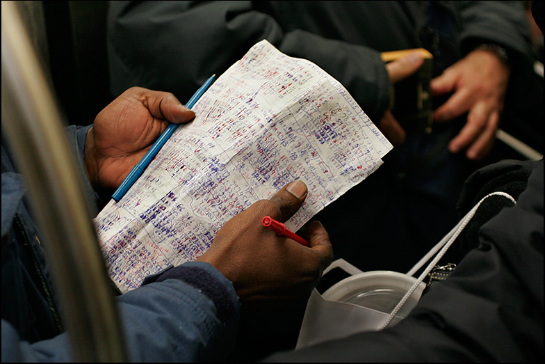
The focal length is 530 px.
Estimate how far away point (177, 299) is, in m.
0.407
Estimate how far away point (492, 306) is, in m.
0.364
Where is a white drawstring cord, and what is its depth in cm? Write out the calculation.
Location: (438, 255)
Endpoints: (379, 329), (498, 191)
Size in the image = √((498 − 379)² + (329 − 191)²) = 182 px
Actual size ≈ 17.5 cm
Distance = focal length × actual size / size in the image = 530 × 17.5 / 182 = 51.0 cm
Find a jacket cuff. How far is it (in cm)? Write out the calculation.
Location: (206, 285)
Endpoints: (175, 266), (238, 305)
Size in the image = √((238 − 175)² + (305 − 266)²) = 74 px
Actual size ≈ 5.9 cm
Distance = focal length × actual size / size in the image = 530 × 5.9 / 74 = 42.3 cm
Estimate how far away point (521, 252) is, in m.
0.368
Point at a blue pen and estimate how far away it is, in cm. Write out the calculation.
Location: (156, 147)
Endpoints: (115, 198), (215, 74)
Size in the image = √((215 − 115)² + (198 − 74)²) = 159 px
Actual size ≈ 14.9 cm
Distance = focal length × actual size / size in the image = 530 × 14.9 / 159 = 49.7 cm
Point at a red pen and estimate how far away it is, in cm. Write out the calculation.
Location: (282, 230)
Endpoints: (263, 218), (308, 245)
Size in the image = √((308 − 263)² + (245 − 218)²) = 52 px
Actual size ≈ 4.6 cm
Distance = focal length × actual size / size in the image = 530 × 4.6 / 52 = 46.9 cm
